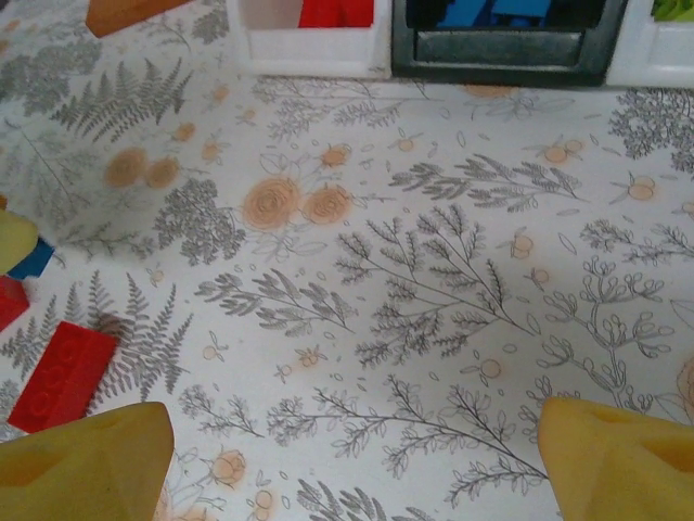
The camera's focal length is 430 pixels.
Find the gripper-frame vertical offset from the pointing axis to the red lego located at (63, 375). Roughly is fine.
down: 4 inches
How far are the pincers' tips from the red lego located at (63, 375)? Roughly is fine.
9 inches
